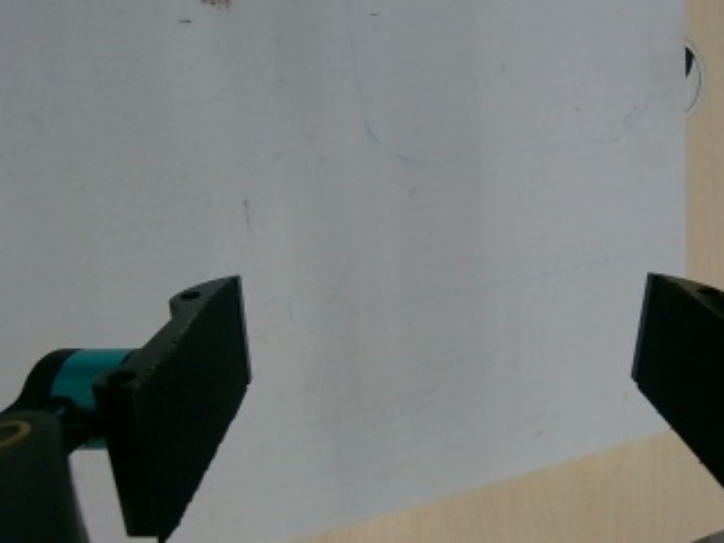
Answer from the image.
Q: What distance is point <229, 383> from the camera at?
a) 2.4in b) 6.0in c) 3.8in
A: c
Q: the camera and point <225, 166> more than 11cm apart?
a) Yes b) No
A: a
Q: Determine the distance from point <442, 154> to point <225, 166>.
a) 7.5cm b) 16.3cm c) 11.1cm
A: c
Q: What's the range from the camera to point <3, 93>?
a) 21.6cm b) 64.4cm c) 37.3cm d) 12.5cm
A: a
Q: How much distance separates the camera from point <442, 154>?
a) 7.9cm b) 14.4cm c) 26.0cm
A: c
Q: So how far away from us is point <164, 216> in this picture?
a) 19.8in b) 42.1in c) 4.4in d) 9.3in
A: d
